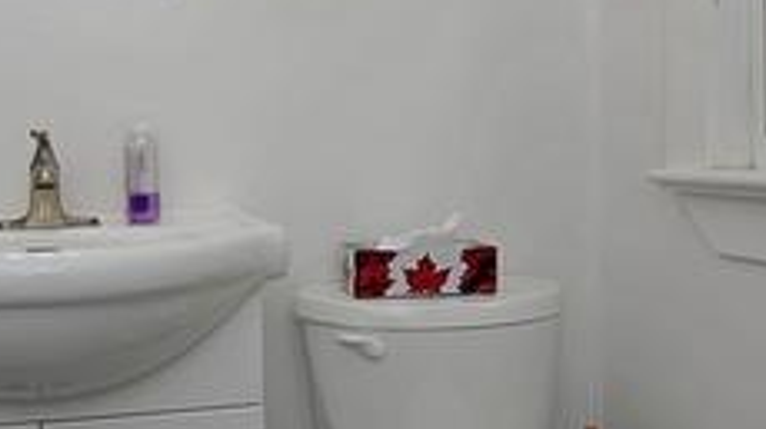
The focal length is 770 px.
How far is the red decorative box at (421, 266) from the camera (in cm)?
114.5
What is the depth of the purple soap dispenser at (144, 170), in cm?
116.3
